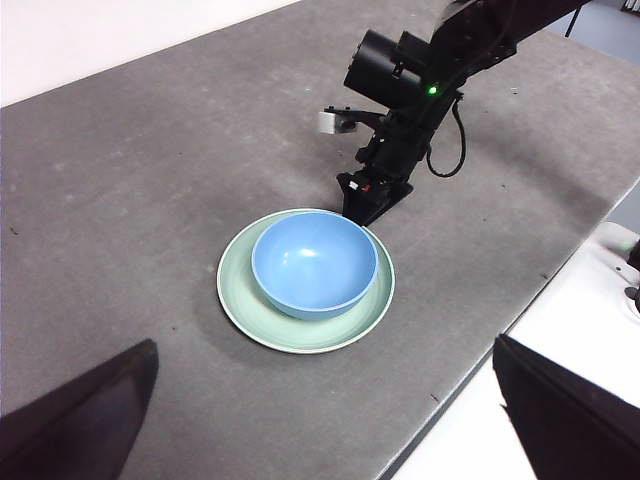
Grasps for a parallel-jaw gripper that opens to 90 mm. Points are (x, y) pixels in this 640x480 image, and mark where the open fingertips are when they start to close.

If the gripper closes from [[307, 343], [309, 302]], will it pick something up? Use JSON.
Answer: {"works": true}

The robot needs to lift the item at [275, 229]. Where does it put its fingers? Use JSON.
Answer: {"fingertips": [[322, 276], [349, 338]]}

